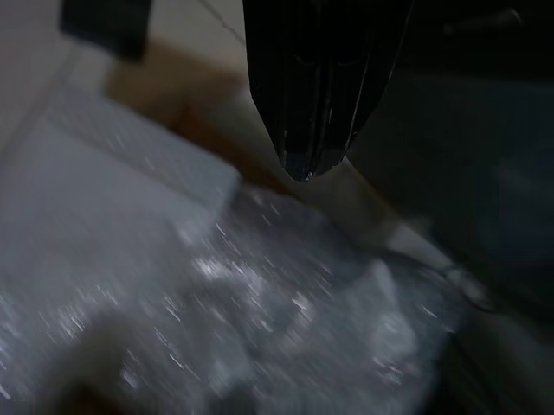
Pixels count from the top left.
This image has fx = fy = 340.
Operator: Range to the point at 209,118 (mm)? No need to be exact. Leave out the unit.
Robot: 754
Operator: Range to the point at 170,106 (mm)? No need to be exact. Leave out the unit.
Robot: 706
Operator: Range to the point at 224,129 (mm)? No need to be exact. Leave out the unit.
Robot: 778
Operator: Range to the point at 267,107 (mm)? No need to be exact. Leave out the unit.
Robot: 78
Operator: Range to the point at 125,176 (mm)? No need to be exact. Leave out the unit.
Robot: 365
